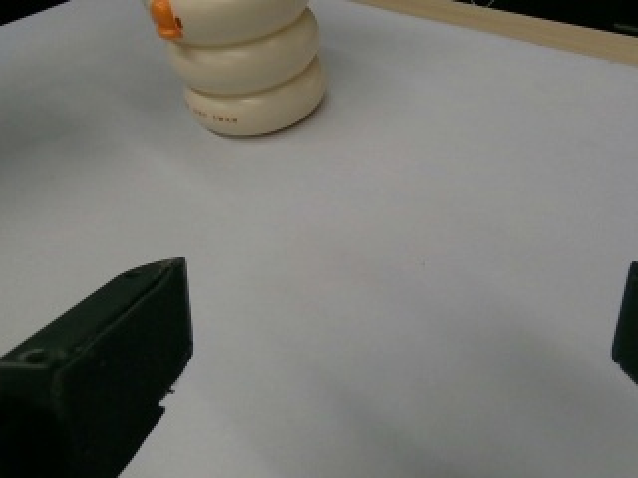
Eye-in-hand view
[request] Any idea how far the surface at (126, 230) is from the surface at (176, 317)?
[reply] I get 20.3 cm.
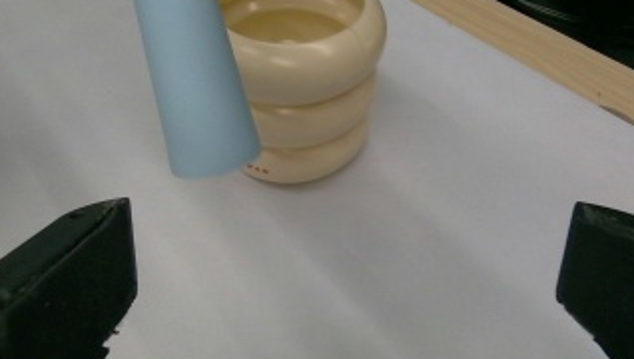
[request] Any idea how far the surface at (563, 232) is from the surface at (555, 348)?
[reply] I get 7.1 cm.
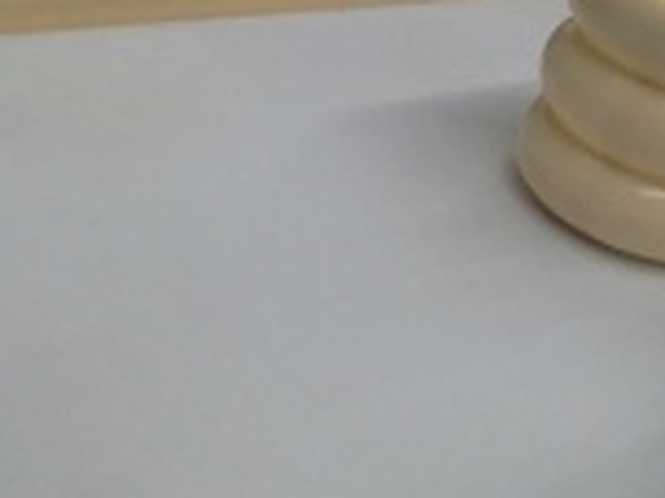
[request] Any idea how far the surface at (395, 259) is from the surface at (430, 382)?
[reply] I get 5.6 cm.
